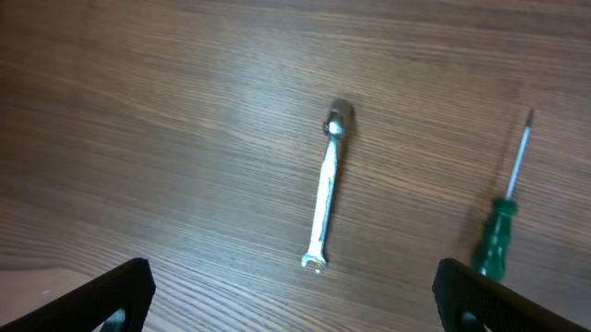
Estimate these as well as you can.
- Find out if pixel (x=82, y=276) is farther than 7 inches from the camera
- yes
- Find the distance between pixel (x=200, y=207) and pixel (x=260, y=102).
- 4.2 inches
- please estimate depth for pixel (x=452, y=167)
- 8.7 inches
